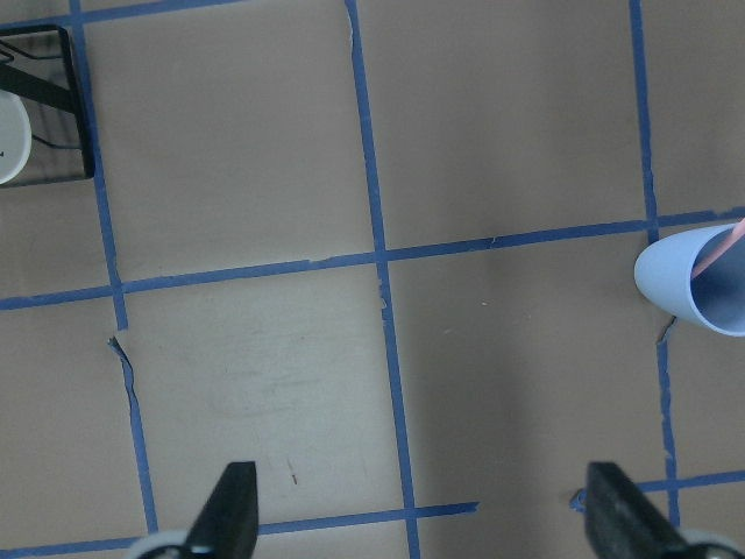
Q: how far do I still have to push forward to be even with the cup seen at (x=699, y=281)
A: Still 31.5 centimetres.
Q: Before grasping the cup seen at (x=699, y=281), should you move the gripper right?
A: yep
